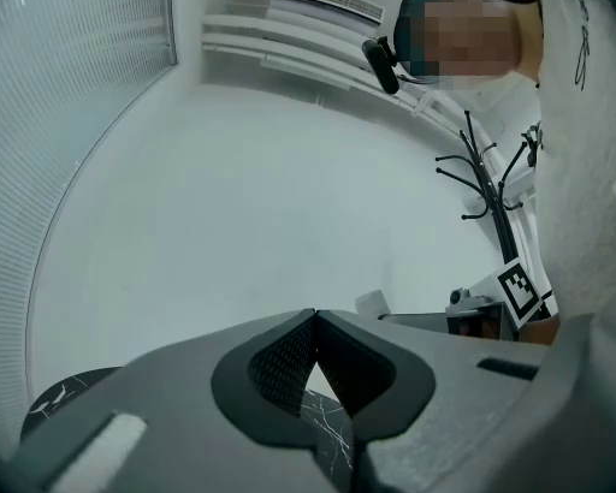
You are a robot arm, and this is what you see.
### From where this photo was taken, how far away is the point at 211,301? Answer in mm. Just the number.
761

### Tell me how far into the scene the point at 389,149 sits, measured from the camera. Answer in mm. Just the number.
1334

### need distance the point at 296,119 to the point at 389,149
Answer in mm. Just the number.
825

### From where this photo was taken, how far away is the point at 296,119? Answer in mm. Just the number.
1191

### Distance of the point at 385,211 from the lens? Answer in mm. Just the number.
1119

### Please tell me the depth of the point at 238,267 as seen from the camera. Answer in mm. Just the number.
829

